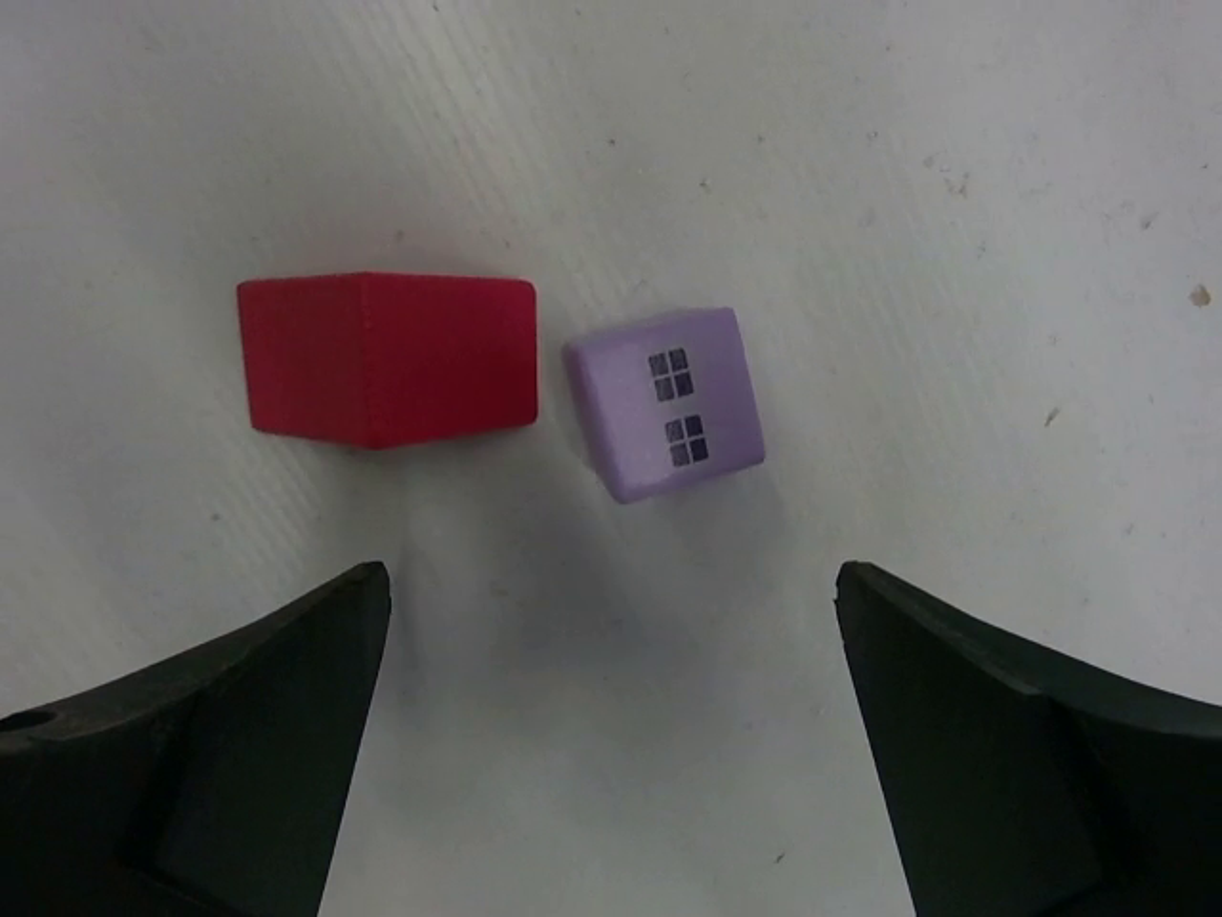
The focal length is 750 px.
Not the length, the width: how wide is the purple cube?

3.1 centimetres

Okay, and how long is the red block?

5.6 centimetres

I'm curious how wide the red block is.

2.9 centimetres

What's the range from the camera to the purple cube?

13.5 centimetres

